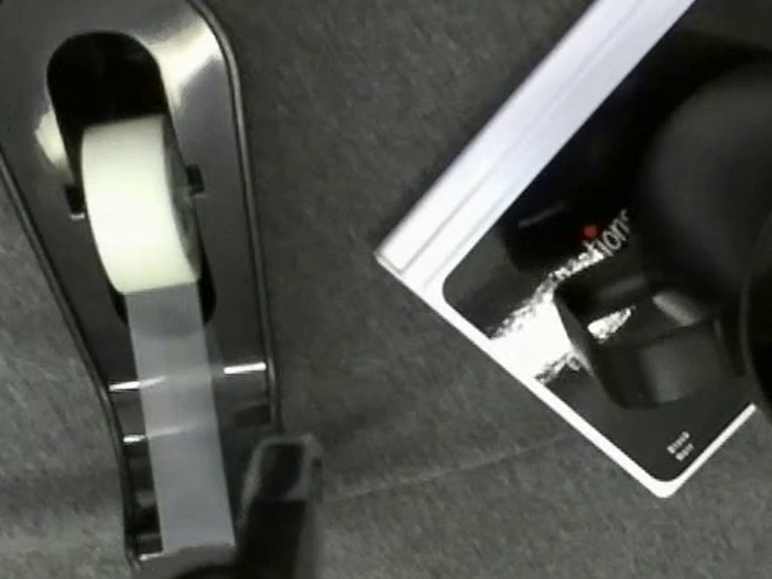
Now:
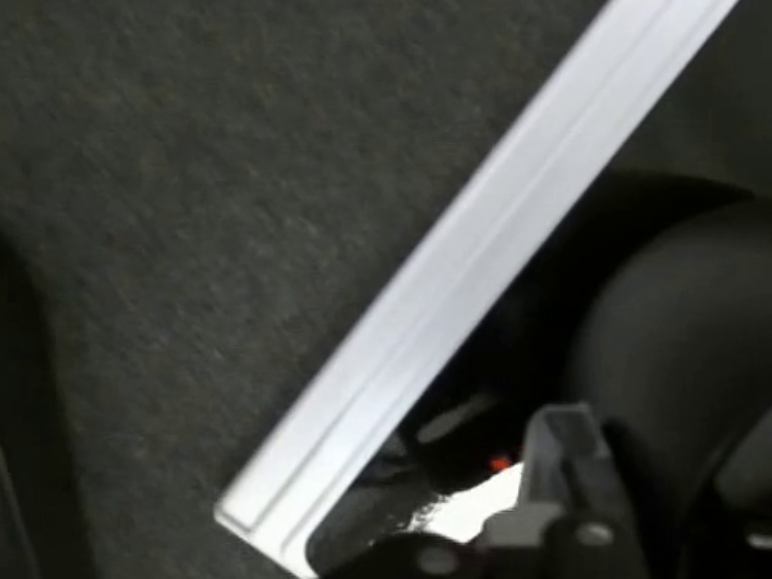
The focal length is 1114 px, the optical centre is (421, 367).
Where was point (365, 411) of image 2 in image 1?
[490, 190]
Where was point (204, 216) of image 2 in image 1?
[373, 29]
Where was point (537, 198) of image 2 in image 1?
[625, 30]
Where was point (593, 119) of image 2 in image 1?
out of view
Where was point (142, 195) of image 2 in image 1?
[329, 9]
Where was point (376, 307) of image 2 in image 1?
[496, 107]
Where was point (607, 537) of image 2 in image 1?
on the gripper
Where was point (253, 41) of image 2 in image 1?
out of view
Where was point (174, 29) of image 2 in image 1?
out of view
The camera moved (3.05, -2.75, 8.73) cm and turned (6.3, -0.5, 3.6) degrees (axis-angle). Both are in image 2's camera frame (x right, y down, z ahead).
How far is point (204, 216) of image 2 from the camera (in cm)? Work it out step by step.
Same point in image 1: (373, 29)
Lens distortion: small
Without the rotation = (373, 29) rotated by (-6.3, 0.5, -3.6) degrees = (367, 162)
Disparity in x = 367 - 204 = 163 px
Pixels from centre = 367 - 421 = -54 px
Depth = (focal length * move right - pixels from centre * move ahead) / disparity = (1114 * 3.05 - (-54) * 8.73) / 163 = (3397.7 - (-471.42)) / 163 = 3869.12 / 163 = 23.7 cm
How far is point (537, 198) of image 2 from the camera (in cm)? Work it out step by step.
Same point in image 1: (625, 30)
Lens distortion: small
Without the rotation = (625, 30) rotated by (-6.3, 0.5, -3.6) degrees = (612, 147)
Disparity in x = 612 - 537 = 75 px
Pixels from centre = 612 - 421 = 191 px
Depth = (focal length * move right - pixels from centre * move ahead) / disparity = (1114 * 3.05 - 191 * 8.73) / 75 = (3397.7 - 1667.43) / 75 = 1730.27 / 75 = 23.1 cm
